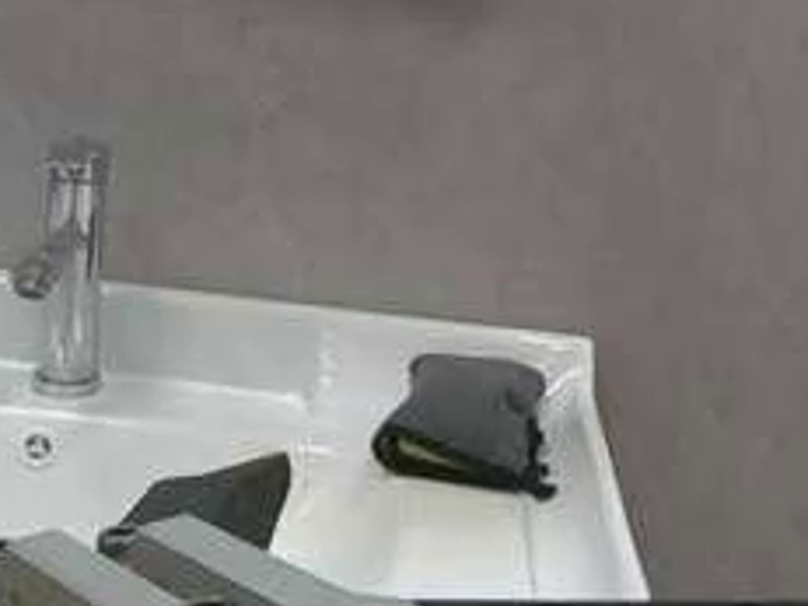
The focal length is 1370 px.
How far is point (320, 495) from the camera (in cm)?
96.8
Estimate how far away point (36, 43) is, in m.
1.065
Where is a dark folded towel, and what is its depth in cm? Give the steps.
Position in the image: (463, 418)
Edges: (398, 409), (543, 432)
Apparent size = sqrt((543 - 398)^2 + (432 - 409)^2) = 147 px
Real size ≈ 10.8 cm
Distance = focal length * real size / apparent size = 1370 * 10.8 / 147 = 100.7 cm
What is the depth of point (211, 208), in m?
1.091
